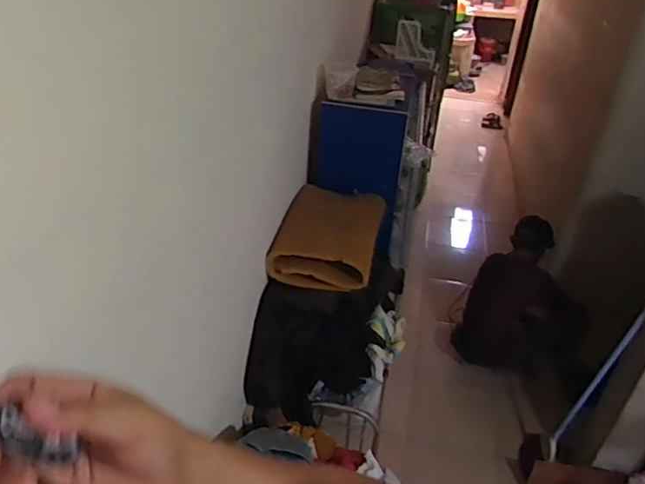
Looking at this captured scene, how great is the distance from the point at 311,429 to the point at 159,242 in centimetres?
66.4

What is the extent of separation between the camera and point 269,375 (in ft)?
5.101

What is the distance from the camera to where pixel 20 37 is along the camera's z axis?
1155 mm

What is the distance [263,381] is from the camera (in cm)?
155.2

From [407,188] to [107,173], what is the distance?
141.6 cm

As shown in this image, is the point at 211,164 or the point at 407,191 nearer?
the point at 211,164

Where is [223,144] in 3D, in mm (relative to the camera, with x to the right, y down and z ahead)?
(-301, -297, 1609)

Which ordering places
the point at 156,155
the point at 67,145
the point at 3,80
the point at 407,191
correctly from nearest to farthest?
1. the point at 3,80
2. the point at 67,145
3. the point at 156,155
4. the point at 407,191

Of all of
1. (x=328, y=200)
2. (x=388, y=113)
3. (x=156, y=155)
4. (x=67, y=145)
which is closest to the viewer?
(x=67, y=145)

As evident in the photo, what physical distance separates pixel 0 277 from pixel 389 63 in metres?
1.910

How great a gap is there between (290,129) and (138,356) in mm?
925

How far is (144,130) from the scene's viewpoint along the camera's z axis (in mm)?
1421

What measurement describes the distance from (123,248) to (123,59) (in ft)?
1.563

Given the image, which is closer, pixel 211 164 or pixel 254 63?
pixel 211 164

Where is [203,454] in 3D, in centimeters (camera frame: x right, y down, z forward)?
(-8.3, 14.9, 37.2)

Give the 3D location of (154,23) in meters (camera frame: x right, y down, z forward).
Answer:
(-0.438, -0.569, 1.376)

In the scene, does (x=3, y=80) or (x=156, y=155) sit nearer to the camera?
(x=3, y=80)

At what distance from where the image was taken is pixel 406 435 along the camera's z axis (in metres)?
2.411

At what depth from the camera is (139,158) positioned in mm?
1412

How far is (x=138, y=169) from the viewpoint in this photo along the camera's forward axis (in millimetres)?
1409

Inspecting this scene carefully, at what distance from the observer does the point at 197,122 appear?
5.177ft

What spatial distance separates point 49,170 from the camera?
1.270 meters

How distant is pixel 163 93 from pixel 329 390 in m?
0.983
